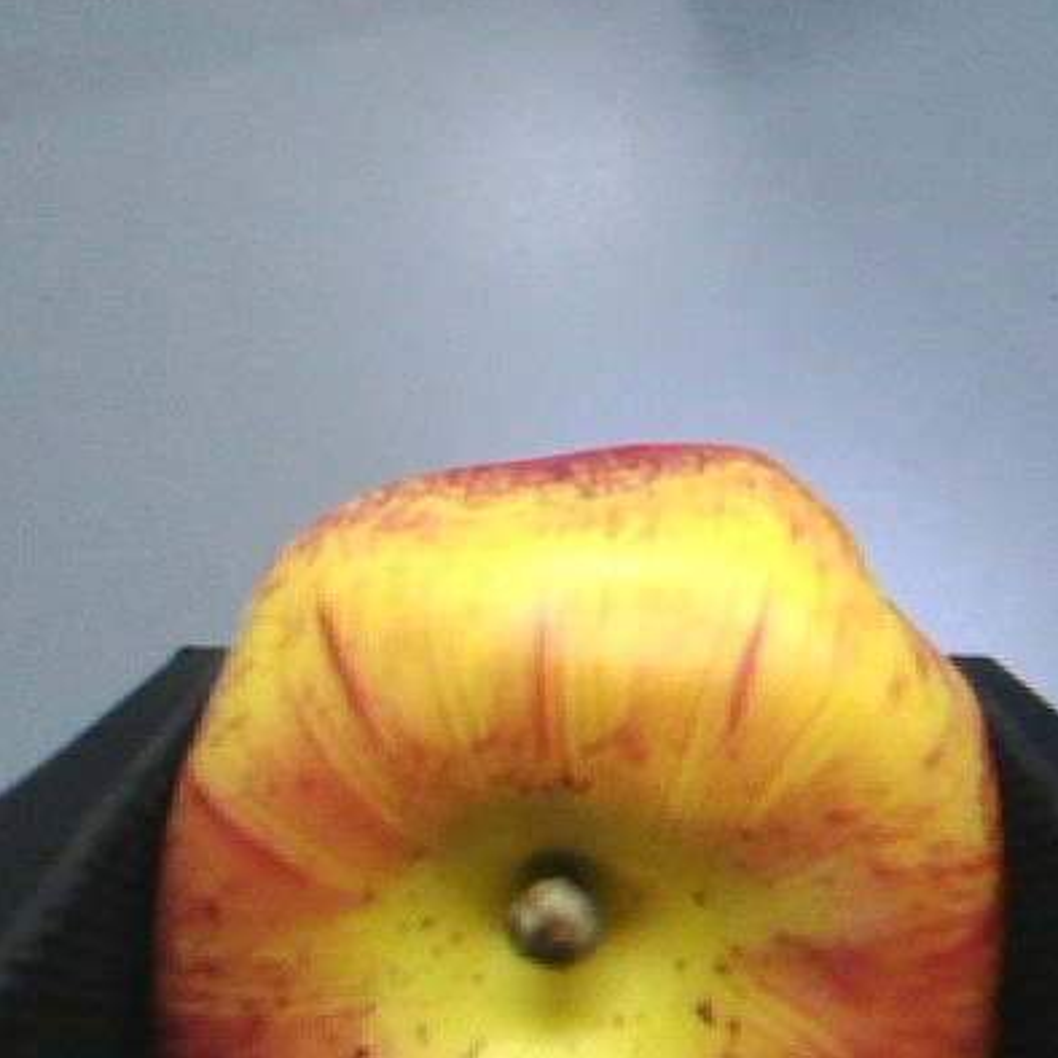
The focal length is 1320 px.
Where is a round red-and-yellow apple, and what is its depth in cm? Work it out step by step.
Position in the image: (586, 796)
Edge pixels: (181, 774), (992, 774)
Apparent size = 992 - 181 = 811 px
True size ≈ 6.1 cm
Distance from the camera = focal length · true size / apparent size = 1320 · 6.1 / 811 = 9.9 cm
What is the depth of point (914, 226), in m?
1.335
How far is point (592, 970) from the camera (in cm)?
10.0
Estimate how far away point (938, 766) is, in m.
0.098
